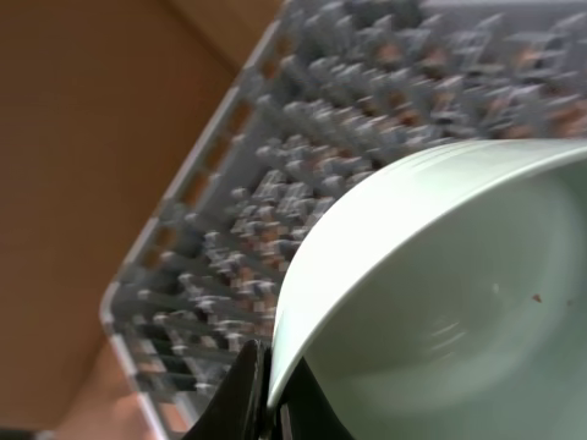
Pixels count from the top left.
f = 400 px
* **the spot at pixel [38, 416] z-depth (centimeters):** 61.3
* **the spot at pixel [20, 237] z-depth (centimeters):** 53.9
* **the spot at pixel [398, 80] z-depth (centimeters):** 40.4
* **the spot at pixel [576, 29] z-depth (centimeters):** 30.0
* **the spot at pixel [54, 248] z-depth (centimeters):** 56.9
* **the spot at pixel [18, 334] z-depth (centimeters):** 56.6
